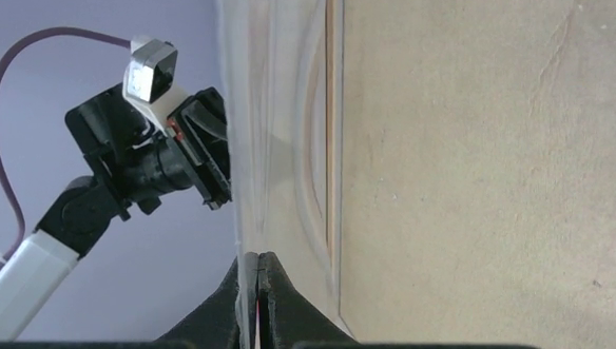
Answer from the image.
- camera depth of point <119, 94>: 0.434 m.
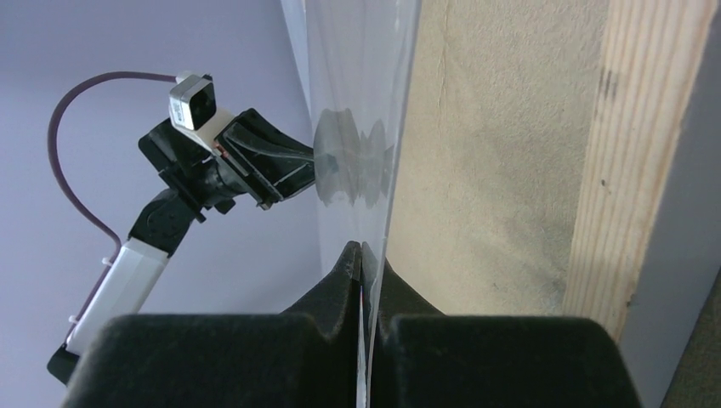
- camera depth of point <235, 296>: 0.854 m.
